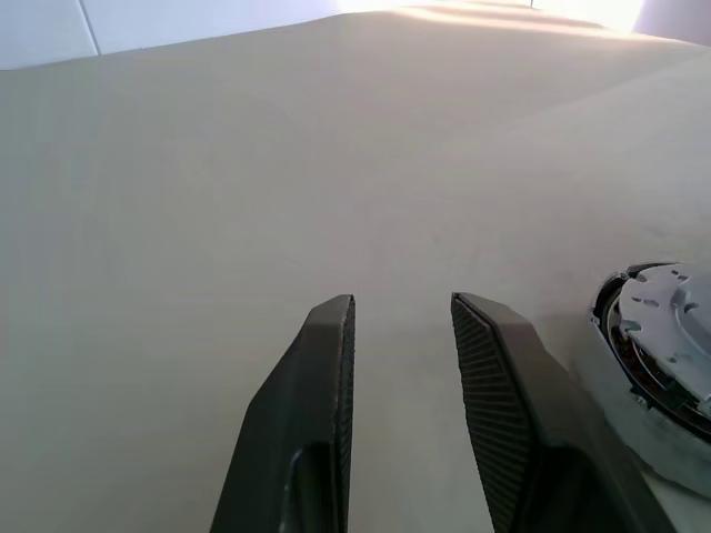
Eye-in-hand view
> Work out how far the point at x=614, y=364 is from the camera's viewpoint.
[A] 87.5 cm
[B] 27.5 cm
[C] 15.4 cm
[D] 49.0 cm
[C]
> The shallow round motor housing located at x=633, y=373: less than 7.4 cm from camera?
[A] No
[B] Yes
[A]
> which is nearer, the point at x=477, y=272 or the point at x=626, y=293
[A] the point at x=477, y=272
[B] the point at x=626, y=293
[B]
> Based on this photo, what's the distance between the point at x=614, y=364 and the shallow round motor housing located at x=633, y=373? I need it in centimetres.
0.7 cm
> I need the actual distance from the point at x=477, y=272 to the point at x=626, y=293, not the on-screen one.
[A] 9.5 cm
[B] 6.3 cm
[B]
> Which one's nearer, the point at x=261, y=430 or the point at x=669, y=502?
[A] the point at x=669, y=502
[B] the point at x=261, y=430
[B]
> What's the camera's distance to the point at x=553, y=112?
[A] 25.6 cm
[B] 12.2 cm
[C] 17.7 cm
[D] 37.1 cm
[D]
